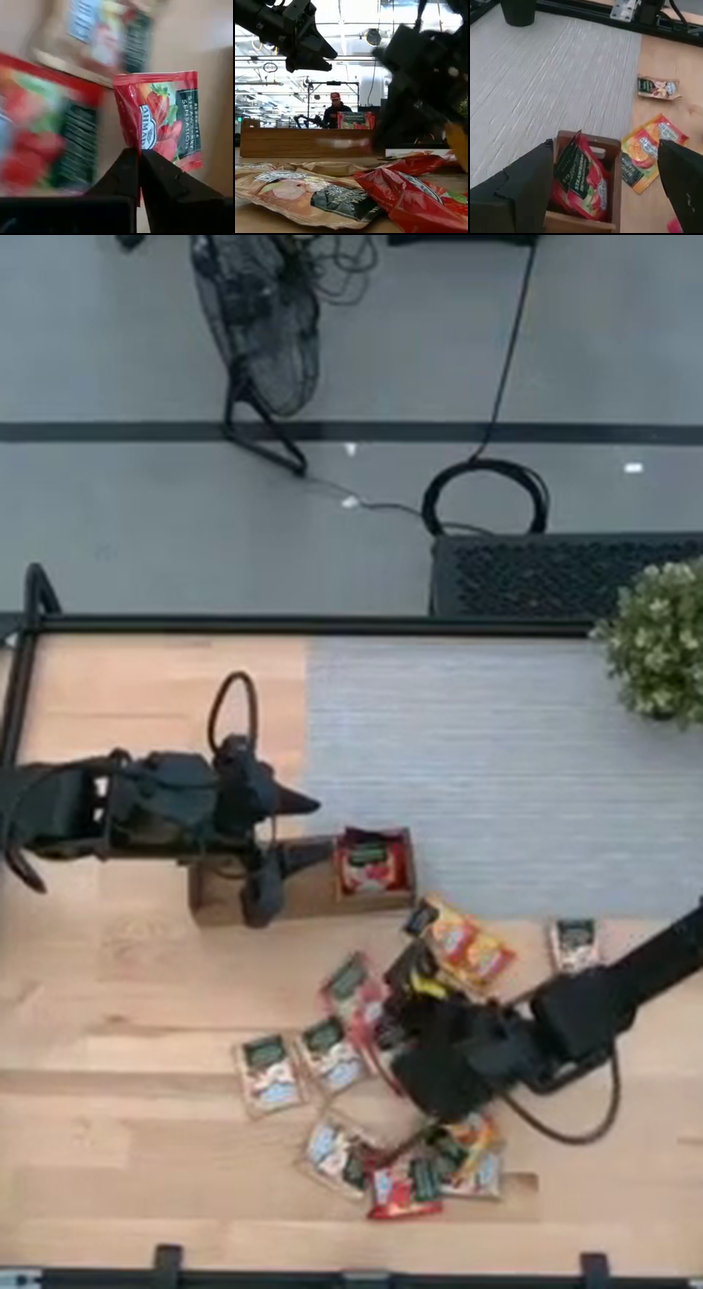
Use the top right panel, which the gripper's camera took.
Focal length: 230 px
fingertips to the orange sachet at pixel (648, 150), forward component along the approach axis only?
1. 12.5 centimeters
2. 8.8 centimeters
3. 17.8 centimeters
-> 3
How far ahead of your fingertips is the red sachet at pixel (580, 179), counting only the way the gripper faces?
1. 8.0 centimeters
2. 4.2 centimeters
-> 1
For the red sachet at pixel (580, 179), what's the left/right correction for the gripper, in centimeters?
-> Left 1.2 centimeters.
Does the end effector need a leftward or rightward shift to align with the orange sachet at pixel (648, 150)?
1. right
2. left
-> 1
